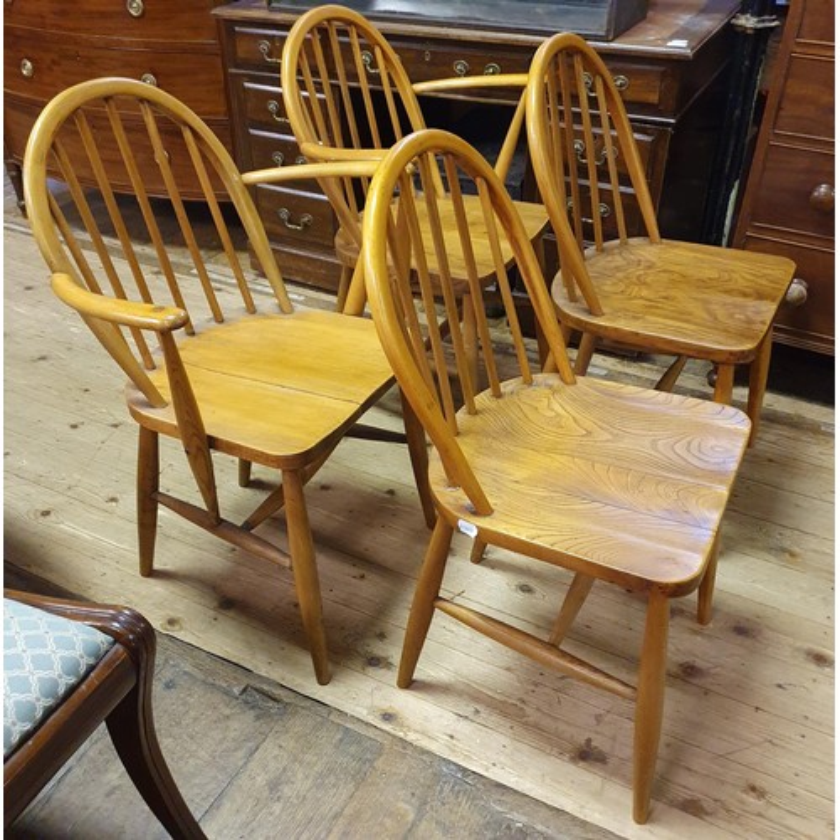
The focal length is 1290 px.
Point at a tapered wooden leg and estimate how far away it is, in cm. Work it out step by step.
Pixel: (649, 701)
Opposite edges: (639, 822), (659, 592)
Apparent span = √((659 − 639)² + (822 − 592)²) = 231 px
Real span ≈ 29.3 cm
Depth = focal length × real span / apparent span = 1290 × 29.3 / 231 = 163.6 cm
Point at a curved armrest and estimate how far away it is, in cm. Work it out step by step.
Pixel: (116, 308)
Opposite edges: (52, 289), (183, 325)
Apparent span = √((183 − 52)² + (325 − 289)²) = 136 px
Real span ≈ 17.2 cm
Depth = focal length × real span / apparent span = 1290 × 17.2 / 136 = 163.1 cm
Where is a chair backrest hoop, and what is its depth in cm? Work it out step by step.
Pixel: (407, 264)
Opposite edges: (427, 130), (481, 513)
Apparent span = √((481 − 427)² + (513 − 130)²) = 387 px
Real span ≈ 49.6 cm
Depth = focal length × real span / apparent span = 1290 × 49.6 / 387 = 165.3 cm
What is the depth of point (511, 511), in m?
1.620
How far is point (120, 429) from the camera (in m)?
2.512
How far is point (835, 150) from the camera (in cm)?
218.7
